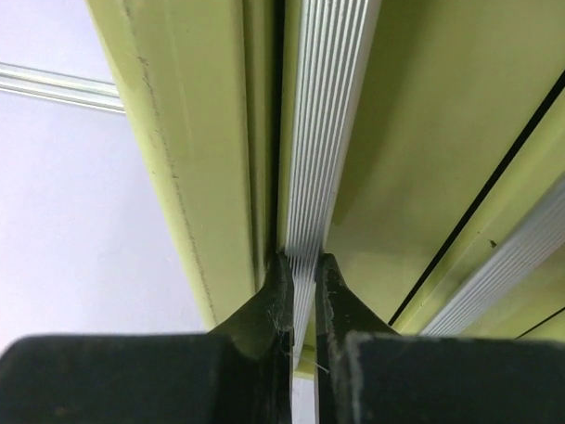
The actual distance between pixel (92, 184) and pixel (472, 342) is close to 59.0 cm.
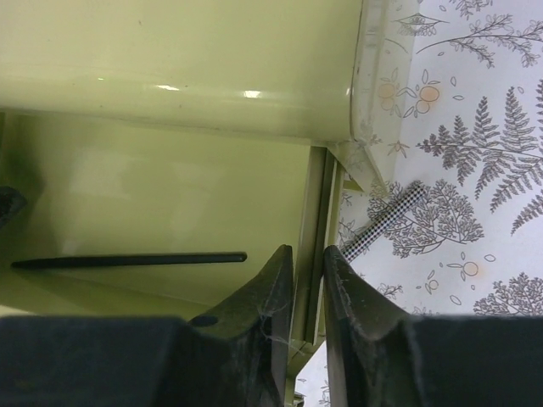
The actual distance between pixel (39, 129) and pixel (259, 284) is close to 22.0 cm.
